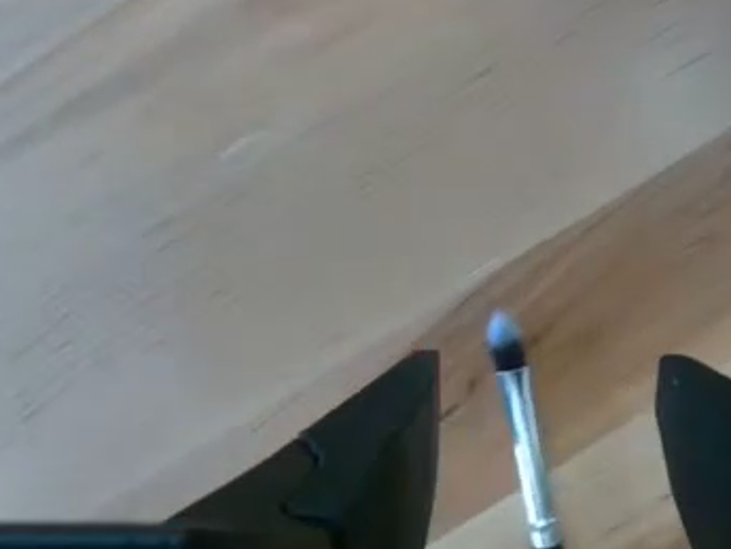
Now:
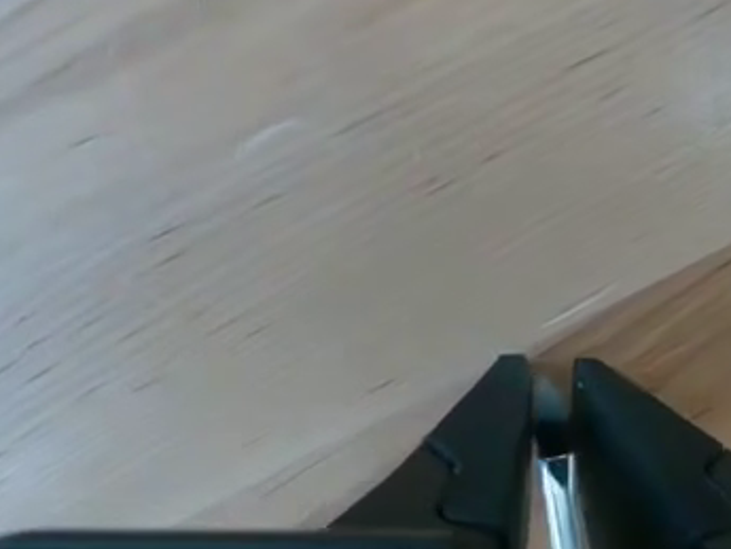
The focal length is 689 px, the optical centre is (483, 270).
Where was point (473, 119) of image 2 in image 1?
[397, 124]
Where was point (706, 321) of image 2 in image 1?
[585, 268]
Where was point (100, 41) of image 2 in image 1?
[108, 78]
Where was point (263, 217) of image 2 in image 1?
[240, 207]
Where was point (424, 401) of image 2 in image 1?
[374, 345]
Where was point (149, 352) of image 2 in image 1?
[152, 320]
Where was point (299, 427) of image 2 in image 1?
[276, 373]
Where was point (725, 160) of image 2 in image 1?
[588, 145]
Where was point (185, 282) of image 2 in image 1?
[180, 262]
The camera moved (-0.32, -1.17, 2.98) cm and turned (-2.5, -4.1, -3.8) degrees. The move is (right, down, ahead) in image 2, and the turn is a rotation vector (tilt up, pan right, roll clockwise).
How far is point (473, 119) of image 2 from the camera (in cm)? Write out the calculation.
Match in image 1: (397, 124)
Lens distortion: small
Corrected for the turn = (397, 124) rotated by (2.5, 4.1, 3.8) degrees = (457, 89)
Disparity in y = 89 - 119 = -30 px
Pixels from centre = 89 - 270 = -181 px
Depth = (focal length * move down - pixels from centre * move ahead) / disparity = (689 * (-1.17) - (-181) * 2.98) / (-30) = (-806.13 - (-539.38)) / (-30) = -266.75 / (-30) = 8.9 cm
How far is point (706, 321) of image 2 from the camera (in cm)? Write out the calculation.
Match in image 1: (585, 268)
Lens distortion: small
Corrected for the turn = (585, 268) rotated by (2.5, 4.1, 3.8) degrees = (637, 246)
Disparity in y = 246 - 321 = -75 px
Pixels from centre = 246 - 270 = -24 px
Depth = (focal length * move down - pixels from centre * move ahead) / disparity = (689 * (-1.17) - (-24) * 2.98) / (-75) = (-806.13 - (-71.52)) / (-75) = -734.61 / (-75) = 9.8 cm
